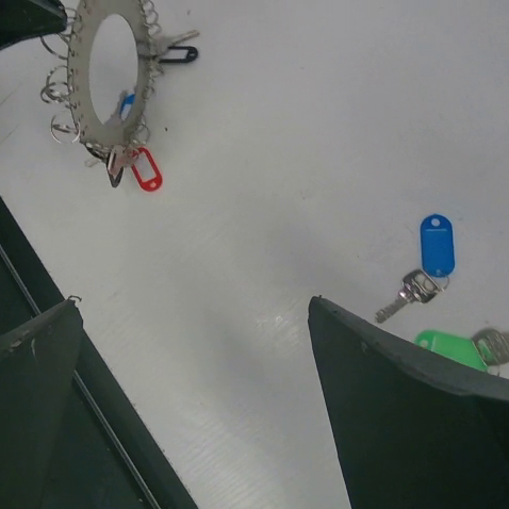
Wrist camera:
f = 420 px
the blue tag located at column 437, row 228 long side: 0.05 metres
d(the green-tagged key located at column 458, row 348, the blue tag located at column 437, row 228): 0.09 metres
the green-tagged key located at column 458, row 348 depth (from camera): 0.30 metres
